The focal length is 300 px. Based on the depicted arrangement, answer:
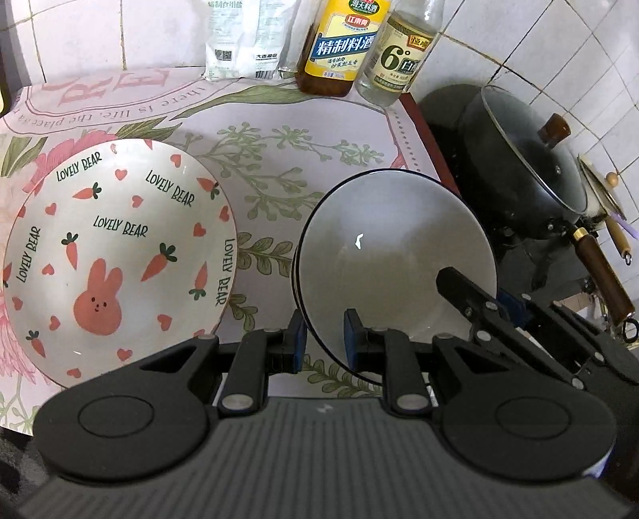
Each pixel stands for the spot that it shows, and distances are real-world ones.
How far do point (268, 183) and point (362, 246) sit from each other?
13.7cm

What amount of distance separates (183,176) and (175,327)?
120 mm

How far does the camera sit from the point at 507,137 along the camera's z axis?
306 mm

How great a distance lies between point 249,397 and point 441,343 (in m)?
0.063

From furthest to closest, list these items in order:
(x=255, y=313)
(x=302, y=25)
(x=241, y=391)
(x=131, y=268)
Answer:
(x=302, y=25), (x=255, y=313), (x=131, y=268), (x=241, y=391)

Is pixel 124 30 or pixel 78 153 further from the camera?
pixel 124 30

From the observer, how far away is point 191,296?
196 millimetres

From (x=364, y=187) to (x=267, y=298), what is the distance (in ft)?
0.398

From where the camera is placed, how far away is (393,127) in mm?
397

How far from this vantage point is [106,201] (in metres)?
0.204

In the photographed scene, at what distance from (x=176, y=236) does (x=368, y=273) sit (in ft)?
0.484

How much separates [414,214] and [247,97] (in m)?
0.269

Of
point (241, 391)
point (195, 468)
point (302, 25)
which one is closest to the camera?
point (195, 468)

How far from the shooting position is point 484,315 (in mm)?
127

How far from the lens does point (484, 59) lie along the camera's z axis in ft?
1.286

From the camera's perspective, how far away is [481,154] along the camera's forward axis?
1.140ft

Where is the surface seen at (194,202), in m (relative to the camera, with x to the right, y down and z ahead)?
(-0.102, -0.036, 0.220)

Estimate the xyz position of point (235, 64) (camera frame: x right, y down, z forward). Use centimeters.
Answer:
(-10.8, -22.8, 30.9)

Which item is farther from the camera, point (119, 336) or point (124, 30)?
point (124, 30)

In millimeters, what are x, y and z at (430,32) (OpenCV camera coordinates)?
(141, -280, 296)

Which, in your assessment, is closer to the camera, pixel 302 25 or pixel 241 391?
pixel 241 391

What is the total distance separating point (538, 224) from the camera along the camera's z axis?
331mm

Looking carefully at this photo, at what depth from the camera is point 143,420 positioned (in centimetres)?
4.7
